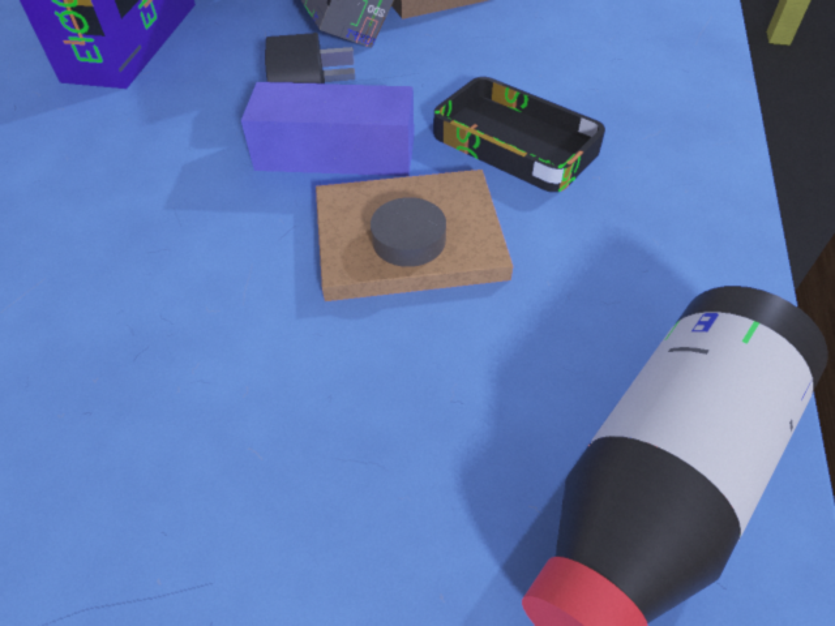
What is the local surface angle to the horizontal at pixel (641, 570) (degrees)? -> approx. 31°
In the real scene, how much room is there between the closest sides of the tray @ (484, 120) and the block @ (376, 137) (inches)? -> approx. 0.4 inches
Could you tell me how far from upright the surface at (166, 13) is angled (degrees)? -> approx. 0°
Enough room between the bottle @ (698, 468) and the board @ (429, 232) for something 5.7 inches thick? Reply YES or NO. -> NO
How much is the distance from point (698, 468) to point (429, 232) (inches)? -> approx. 5.6 inches
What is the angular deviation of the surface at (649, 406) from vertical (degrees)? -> approx. 52°
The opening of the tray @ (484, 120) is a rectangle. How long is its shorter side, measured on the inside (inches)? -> approx. 1.6 inches
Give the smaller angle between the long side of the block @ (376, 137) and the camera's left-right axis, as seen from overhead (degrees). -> approx. 4°
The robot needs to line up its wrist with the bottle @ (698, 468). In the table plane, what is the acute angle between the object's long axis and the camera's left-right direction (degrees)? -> approx. 51°
